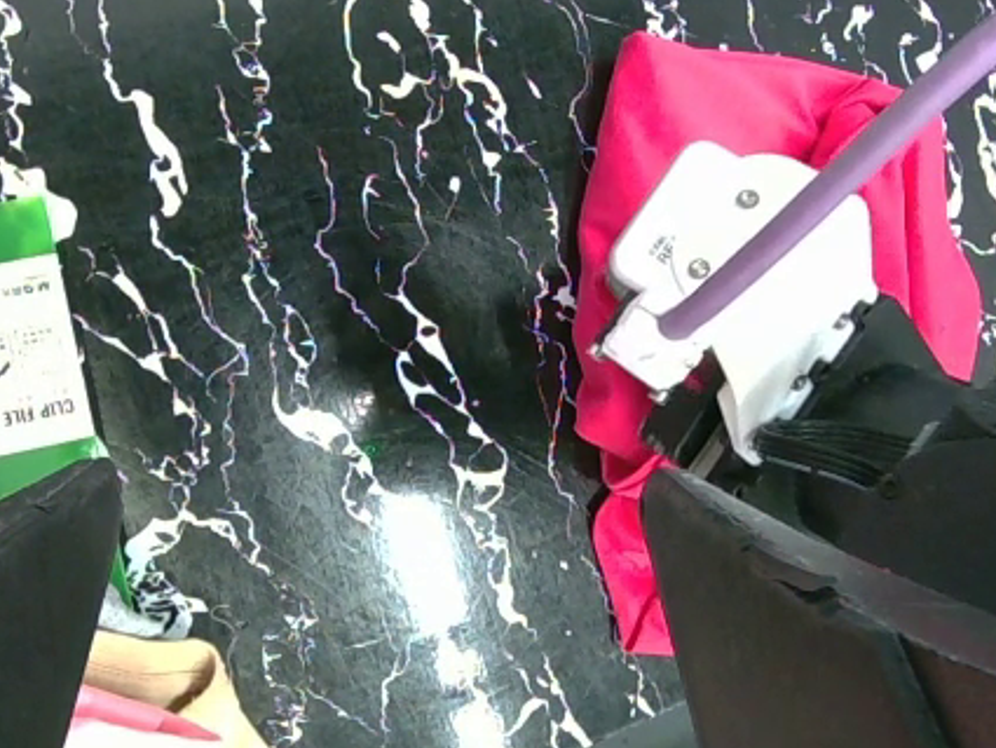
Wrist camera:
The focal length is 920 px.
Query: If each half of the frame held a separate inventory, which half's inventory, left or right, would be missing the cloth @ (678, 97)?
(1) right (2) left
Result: (2) left
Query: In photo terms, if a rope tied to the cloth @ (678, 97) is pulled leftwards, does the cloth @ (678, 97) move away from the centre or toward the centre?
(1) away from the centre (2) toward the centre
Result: (2) toward the centre
